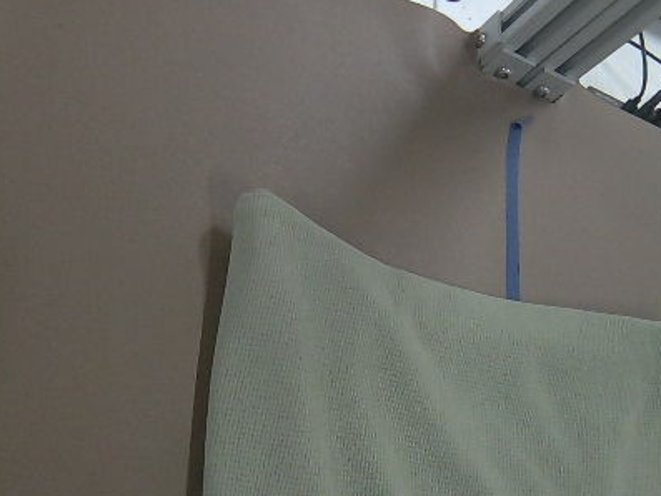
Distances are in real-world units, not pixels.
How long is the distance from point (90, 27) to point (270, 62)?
9.8cm

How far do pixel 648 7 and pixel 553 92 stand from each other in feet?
0.276

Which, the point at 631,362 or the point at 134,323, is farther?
the point at 631,362

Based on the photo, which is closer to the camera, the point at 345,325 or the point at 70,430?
the point at 70,430

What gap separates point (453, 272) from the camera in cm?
44.2

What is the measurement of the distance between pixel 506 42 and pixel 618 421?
24.0 centimetres

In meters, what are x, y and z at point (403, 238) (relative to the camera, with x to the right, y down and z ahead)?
(0.041, -0.005, 0.434)

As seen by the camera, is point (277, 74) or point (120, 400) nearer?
point (120, 400)

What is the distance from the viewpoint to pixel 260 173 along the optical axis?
0.405 metres

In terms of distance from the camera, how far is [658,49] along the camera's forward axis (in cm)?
84.0

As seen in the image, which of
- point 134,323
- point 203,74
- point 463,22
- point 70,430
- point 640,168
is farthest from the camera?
point 463,22

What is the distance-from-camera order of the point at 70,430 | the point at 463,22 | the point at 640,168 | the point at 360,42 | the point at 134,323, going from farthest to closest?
the point at 463,22, the point at 640,168, the point at 360,42, the point at 134,323, the point at 70,430

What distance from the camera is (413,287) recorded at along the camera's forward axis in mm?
420

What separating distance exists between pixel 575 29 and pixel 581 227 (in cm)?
12.2

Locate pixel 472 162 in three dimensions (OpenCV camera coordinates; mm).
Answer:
(86, -52, 484)

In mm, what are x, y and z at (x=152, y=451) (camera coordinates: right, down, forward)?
(-75, 86, 320)

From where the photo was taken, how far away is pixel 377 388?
0.383 m

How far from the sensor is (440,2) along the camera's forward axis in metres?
0.705

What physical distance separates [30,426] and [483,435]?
0.227m

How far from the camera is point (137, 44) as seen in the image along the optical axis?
15.70 inches

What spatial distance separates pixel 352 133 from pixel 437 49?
10.3 centimetres

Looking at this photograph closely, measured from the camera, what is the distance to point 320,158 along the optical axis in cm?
42.8

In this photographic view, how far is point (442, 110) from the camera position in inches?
19.22
